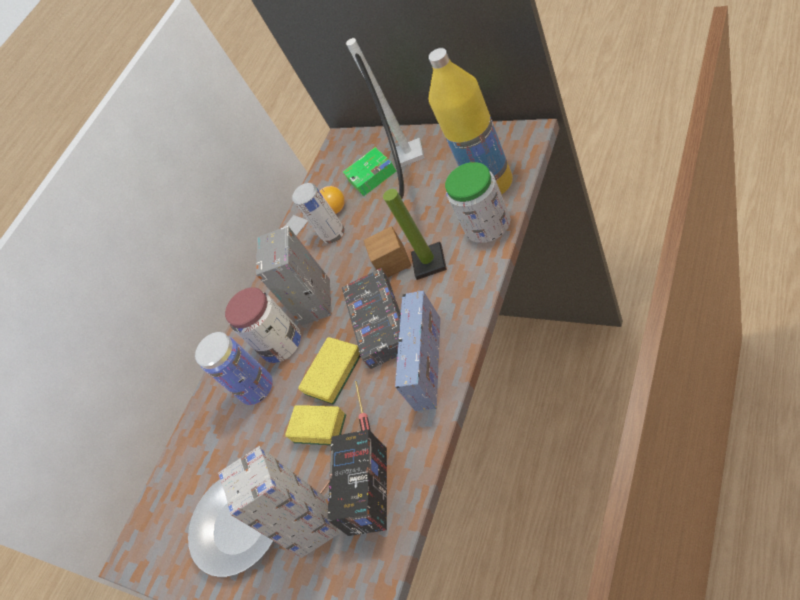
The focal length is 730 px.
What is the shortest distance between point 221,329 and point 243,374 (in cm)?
46.4

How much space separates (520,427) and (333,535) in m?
0.983

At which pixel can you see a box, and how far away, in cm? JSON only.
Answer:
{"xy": [358, 483], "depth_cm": 107.1}

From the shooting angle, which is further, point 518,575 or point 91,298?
point 518,575

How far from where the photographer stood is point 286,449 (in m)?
1.246

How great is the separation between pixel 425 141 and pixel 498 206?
352mm

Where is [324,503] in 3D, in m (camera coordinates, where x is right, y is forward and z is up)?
(-0.119, 1.144, -0.320)

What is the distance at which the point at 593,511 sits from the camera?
1.795 metres

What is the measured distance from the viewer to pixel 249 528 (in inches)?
46.49

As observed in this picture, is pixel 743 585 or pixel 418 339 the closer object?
pixel 418 339

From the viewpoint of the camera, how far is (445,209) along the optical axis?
142.5 centimetres

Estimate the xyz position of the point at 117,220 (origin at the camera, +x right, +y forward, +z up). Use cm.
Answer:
(-55.4, 142.4, 15.6)

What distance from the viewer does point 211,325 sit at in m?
1.670

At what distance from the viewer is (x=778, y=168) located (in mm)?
2149

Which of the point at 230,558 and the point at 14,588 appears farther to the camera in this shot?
the point at 14,588

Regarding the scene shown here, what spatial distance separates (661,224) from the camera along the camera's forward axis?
219.5 centimetres

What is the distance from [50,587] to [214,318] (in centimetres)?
126.8

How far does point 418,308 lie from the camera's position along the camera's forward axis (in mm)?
1196
